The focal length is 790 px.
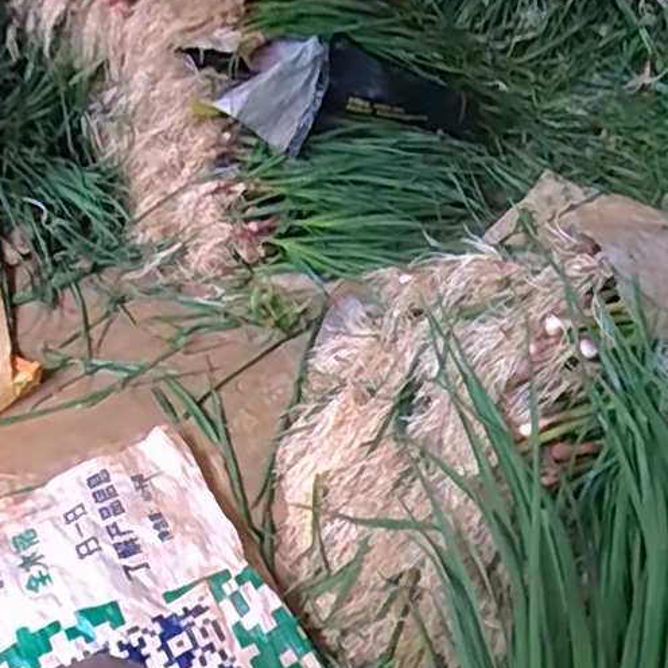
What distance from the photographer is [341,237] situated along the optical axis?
129.5cm

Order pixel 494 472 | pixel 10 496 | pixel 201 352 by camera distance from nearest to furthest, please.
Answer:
pixel 494 472
pixel 10 496
pixel 201 352

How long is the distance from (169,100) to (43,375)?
461mm

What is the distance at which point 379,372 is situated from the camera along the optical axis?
0.872 m

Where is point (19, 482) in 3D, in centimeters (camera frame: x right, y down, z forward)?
(-40.6, 19.3, 102.7)

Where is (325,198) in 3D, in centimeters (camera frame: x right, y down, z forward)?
(-1.4, -21.8, 127.7)

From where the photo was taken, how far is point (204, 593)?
0.884 m

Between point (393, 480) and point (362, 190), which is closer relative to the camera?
point (393, 480)

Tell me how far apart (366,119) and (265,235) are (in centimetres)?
28.3

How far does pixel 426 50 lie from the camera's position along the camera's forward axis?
1423 mm

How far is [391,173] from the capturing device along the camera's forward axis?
130.8 cm

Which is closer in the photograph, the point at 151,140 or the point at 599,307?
the point at 599,307

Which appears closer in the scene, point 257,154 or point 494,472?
point 494,472

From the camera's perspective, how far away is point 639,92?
1.715 metres

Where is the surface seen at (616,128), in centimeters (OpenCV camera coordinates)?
(58.5, -42.6, 163.0)

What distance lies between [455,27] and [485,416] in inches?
59.00

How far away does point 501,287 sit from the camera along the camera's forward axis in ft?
2.070

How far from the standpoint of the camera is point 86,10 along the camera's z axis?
3.937 feet

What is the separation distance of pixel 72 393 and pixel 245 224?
1.230 ft

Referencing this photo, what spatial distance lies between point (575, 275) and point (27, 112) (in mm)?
1114

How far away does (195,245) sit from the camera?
4.236 feet

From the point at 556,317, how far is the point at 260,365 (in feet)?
2.211

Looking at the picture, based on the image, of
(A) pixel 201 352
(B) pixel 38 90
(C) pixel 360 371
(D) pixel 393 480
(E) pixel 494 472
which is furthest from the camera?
(B) pixel 38 90
